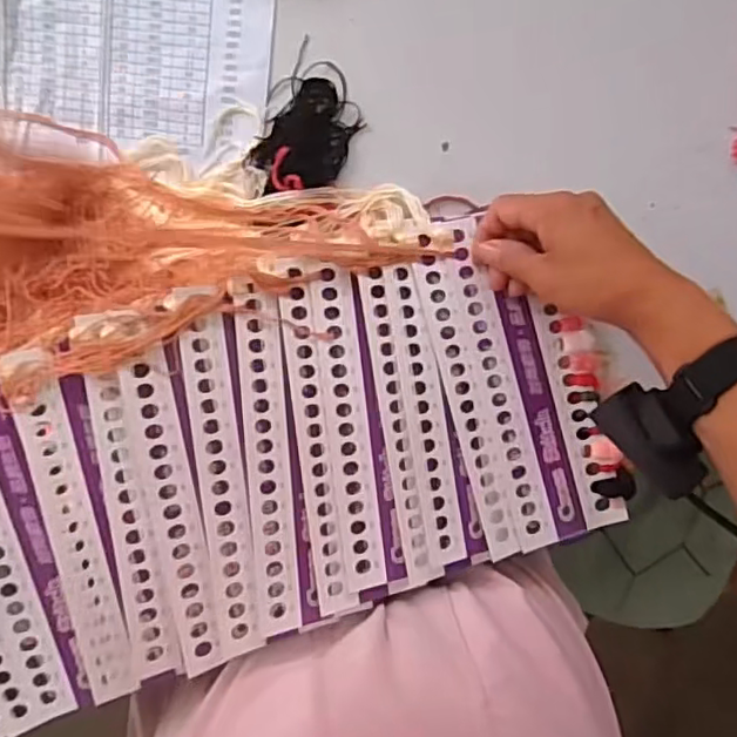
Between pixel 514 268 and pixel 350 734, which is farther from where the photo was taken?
pixel 514 268

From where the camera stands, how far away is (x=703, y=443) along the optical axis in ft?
1.270

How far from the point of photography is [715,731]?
1.364 m

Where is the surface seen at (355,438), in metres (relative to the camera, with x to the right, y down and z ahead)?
(-0.009, 0.048, 0.478)

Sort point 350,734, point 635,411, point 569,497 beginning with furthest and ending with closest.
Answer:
1. point 569,497
2. point 635,411
3. point 350,734

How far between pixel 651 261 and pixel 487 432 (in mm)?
161

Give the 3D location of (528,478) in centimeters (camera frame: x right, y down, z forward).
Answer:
(11.5, 7.9, 49.7)

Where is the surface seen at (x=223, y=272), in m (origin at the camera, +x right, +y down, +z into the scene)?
(-0.098, -0.064, 0.466)

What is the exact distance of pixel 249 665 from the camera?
48.3 centimetres

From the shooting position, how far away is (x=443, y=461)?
48.4cm

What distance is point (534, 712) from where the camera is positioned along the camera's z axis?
15.75 inches

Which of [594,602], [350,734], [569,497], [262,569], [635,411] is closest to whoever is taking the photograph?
[350,734]

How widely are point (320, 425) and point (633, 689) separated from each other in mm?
1265

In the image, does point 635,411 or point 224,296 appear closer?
point 635,411

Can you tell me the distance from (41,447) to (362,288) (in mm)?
240

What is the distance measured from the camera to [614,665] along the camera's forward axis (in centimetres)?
142.3

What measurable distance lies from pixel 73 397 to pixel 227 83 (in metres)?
0.246

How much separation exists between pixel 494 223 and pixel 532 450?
6.42 inches

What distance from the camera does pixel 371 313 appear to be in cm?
47.8

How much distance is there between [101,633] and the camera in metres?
0.475

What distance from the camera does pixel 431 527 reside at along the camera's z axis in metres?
0.481

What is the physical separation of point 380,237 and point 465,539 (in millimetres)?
219
